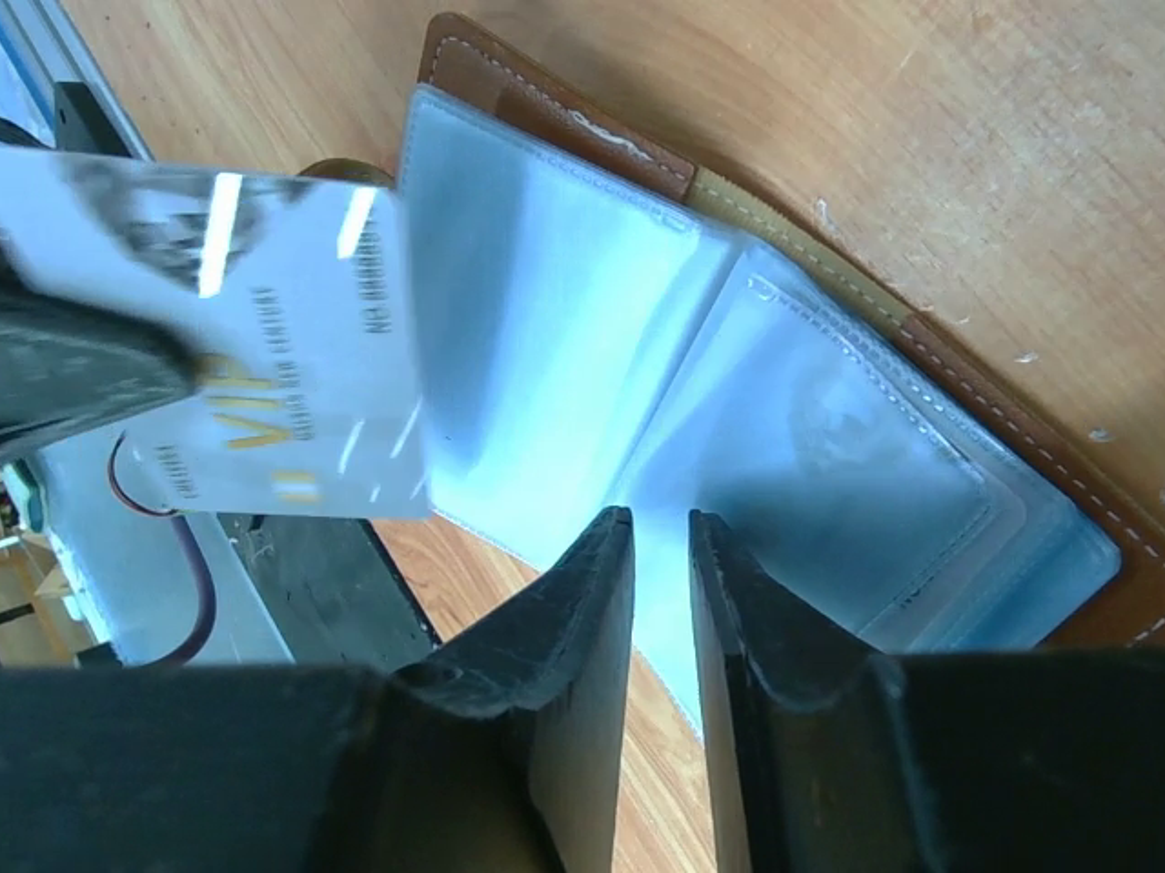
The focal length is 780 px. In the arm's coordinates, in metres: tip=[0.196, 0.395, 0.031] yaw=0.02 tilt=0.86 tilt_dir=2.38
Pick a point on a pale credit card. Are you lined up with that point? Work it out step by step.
Pale credit card: at (261, 364)
Spot straight below the gripper: (661, 516)
Gap right in the picture ≈ -0.039 m
Gap up in the picture ≈ 0.036 m
Picture right, in the arm's axes = (cos(yaw), sin(yaw)) = (cos(0.02), sin(0.02)) = (1.000, 0.020)
Picture up, in the arm's axes = (-sin(yaw), cos(yaw)) = (-0.020, 1.000)
Move = gap right · picture right + gap up · picture up = -0.039 · (1.000, 0.020) + 0.036 · (-0.020, 1.000) = (-0.040, 0.035) m
Goal = tip + move = (0.196, 0.395) + (-0.040, 0.035) = (0.156, 0.430) m
Distance to move = √((-0.040)² + 0.035²) = 0.053 m
Lined up (within 0.02 m)? 0.053 ≥ 0.02, so no
